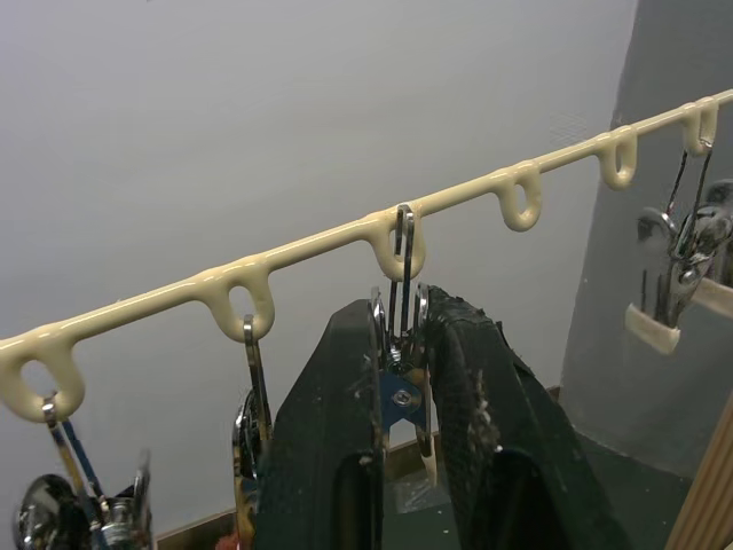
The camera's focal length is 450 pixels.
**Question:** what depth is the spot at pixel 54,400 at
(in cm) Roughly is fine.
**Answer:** 10 centimetres.

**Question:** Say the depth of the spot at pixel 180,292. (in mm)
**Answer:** Around 108 millimetres.

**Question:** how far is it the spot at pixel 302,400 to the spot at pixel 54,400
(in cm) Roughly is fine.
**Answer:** approx 7 centimetres

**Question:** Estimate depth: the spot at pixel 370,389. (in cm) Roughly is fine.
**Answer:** It's about 7 centimetres away.

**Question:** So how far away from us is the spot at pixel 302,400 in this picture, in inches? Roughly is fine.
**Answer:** Looks like 3 inches.

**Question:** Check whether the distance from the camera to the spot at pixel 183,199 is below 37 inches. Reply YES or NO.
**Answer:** YES

